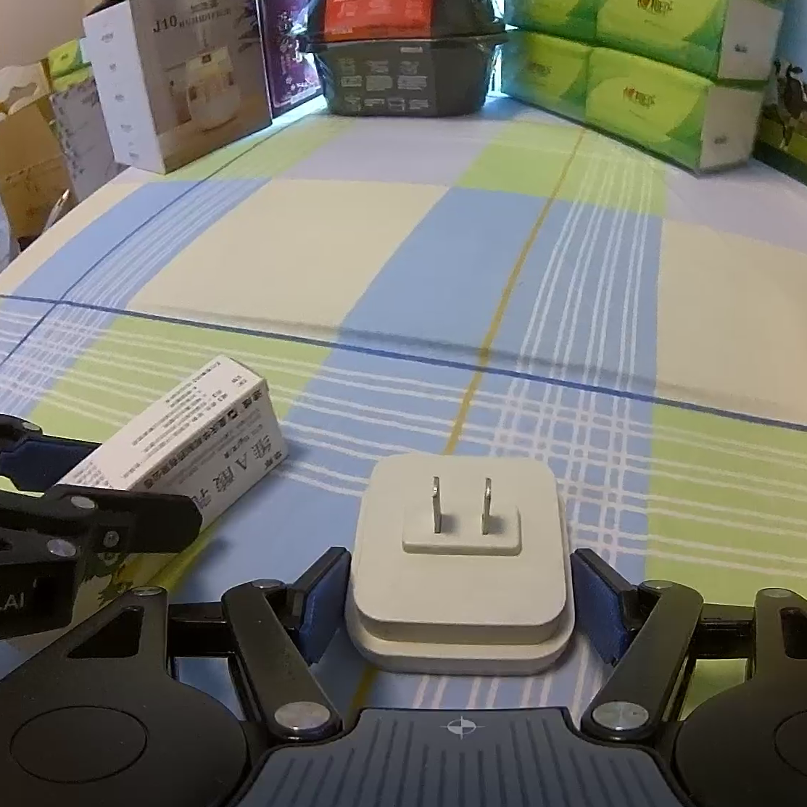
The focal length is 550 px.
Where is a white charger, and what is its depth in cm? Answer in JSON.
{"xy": [460, 577], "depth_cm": 12.4}
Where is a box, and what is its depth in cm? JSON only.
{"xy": [178, 56], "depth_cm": 34.6}
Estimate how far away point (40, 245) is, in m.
0.348
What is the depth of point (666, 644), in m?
0.075
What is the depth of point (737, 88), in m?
0.329
